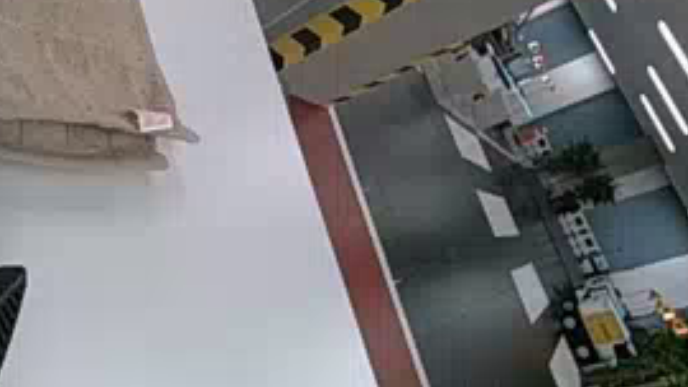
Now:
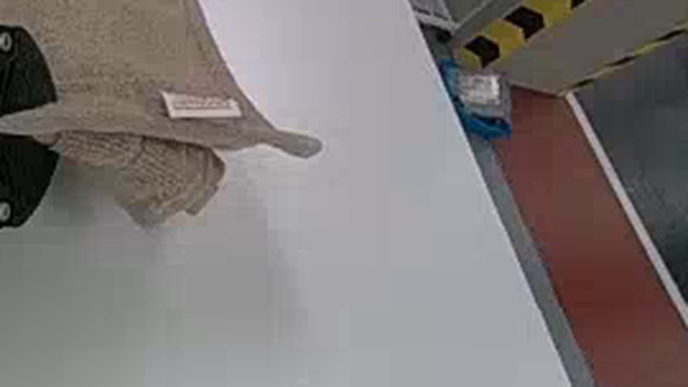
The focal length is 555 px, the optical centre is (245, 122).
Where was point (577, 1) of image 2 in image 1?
[347, 30]
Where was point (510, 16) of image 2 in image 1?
[296, 34]
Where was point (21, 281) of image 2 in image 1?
[36, 194]
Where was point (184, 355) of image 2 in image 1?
[137, 255]
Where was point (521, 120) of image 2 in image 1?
hidden
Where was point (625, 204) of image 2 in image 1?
[361, 201]
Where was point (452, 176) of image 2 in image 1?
[285, 153]
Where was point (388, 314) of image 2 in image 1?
[251, 242]
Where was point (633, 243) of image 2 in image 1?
[363, 232]
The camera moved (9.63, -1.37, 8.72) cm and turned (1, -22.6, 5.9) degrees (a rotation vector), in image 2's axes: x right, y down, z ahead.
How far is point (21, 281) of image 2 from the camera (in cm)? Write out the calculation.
In image 1: (36, 194)
Lens distortion: small
With the camera's turn undone = (36, 194) rotated by (-1, 22.6, -5.9) degrees = (272, 208)
Disparity in x = 272 - 21 = 251 px
Pixels from centre = 272 - 245 = 27 px
Depth = (focal length × move right - pixels from centre × move ahead) / disparity = (555 × 9.63 - 27 × 8.72) / 251 = (5344.65 - 235.44) / 251 = 5109.21 / 251 = 20.4 cm
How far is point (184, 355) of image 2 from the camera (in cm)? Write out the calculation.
In image 1: (137, 255)
Lens distortion: small
With the camera's turn undone = (137, 255) rotated by (-1, 22.6, -5.9) degrees = (374, 265)
Disparity in x = 374 - 184 = 190 px
Pixels from centre = 374 - 245 = 129 px
Depth = (focal length × move right - pixels from centre × move ahead) / disparity = (555 × 9.63 - 129 × 8.72) / 190 = (5344.65 - 1124.88) / 190 = 4219.77 / 190 = 22.2 cm
